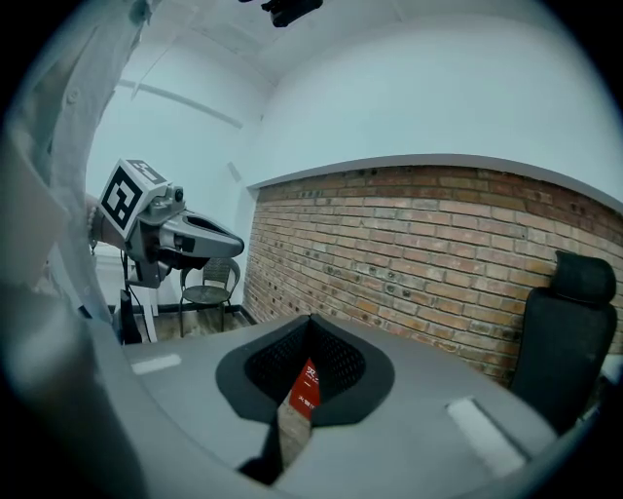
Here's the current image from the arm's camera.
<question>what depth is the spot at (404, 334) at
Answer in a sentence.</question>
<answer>It's about 0.56m away.</answer>
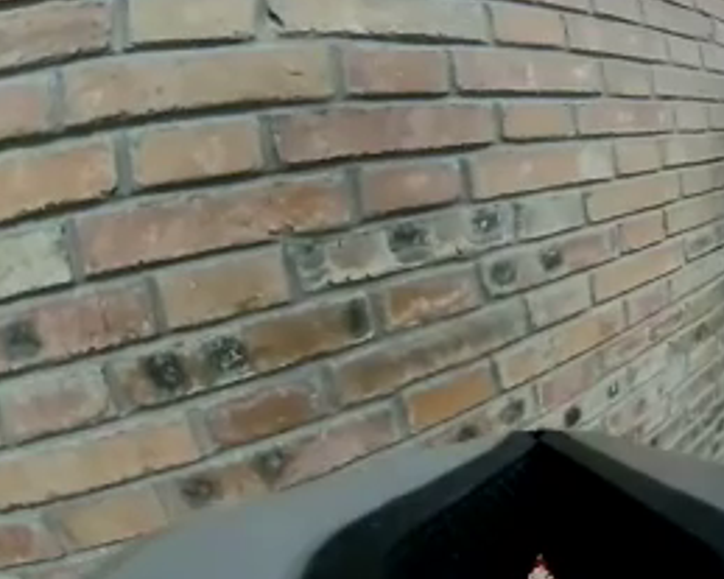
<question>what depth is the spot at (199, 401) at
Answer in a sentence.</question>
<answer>It's about 0.40m away.</answer>
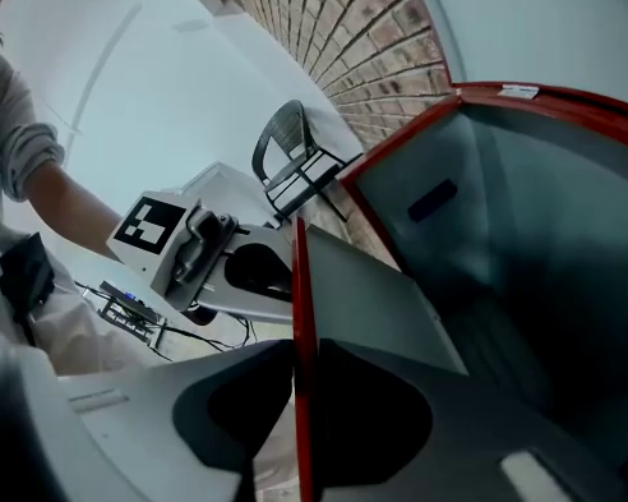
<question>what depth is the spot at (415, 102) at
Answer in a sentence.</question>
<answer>It's about 0.35m away.</answer>
